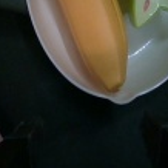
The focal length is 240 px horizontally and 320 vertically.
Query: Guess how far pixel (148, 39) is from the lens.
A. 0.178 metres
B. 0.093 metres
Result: A.
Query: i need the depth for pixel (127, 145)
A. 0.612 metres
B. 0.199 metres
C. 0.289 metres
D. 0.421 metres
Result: B.
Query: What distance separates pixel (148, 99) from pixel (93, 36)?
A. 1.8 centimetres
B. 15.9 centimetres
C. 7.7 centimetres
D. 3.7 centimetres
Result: C.
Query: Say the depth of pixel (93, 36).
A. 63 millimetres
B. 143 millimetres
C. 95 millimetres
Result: B.
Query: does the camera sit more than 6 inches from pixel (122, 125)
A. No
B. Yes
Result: B.
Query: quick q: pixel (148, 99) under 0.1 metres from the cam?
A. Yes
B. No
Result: B.
